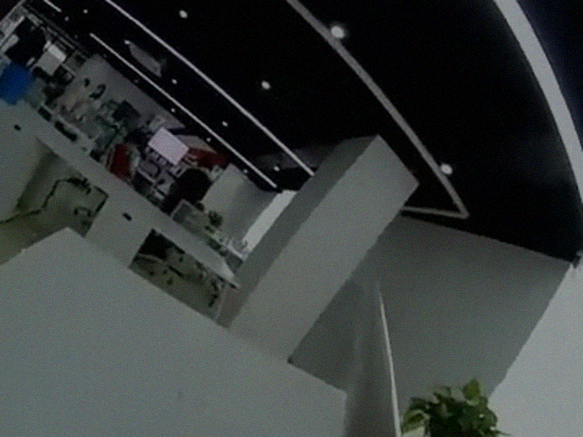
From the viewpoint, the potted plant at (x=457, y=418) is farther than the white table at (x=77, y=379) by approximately 0.5m.
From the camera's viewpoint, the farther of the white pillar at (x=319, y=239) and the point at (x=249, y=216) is the point at (x=249, y=216).
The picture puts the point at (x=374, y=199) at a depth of 3.1m.
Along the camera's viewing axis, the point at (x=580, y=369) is 1.6m out.
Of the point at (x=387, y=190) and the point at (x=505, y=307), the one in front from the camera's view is the point at (x=505, y=307).
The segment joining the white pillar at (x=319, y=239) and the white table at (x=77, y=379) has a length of 2.7m.
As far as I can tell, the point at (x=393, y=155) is 3.1m from the camera.
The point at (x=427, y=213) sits 3.8m from the camera.
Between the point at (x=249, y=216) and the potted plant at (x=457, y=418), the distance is 4.6m.
